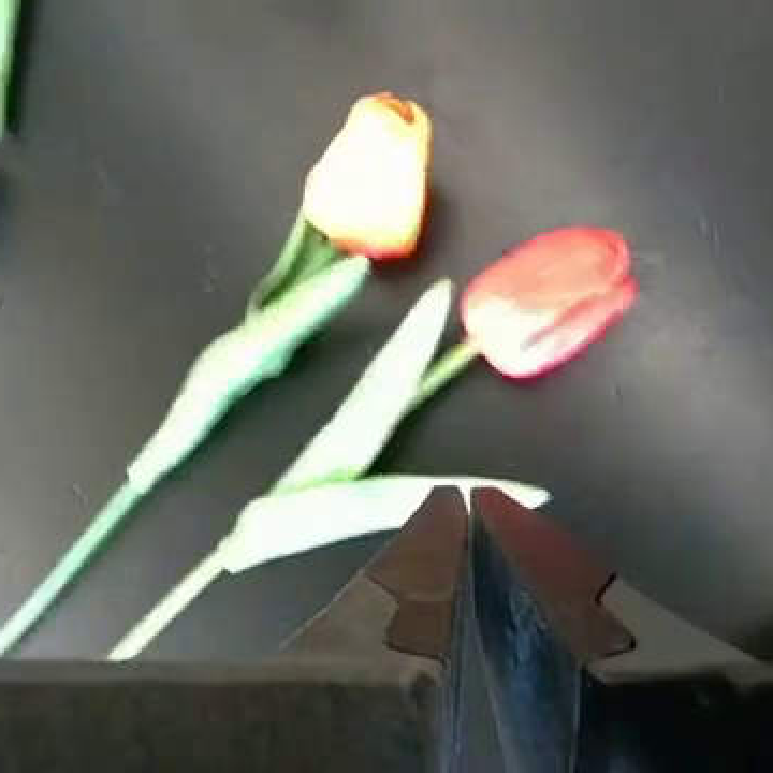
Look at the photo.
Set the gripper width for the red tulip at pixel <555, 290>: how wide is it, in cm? 3.1 cm.
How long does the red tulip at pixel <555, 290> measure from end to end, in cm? 4.6 cm.
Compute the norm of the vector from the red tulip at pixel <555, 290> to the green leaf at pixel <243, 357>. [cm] 9.1 cm.
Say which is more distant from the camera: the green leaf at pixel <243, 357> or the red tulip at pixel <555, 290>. The green leaf.
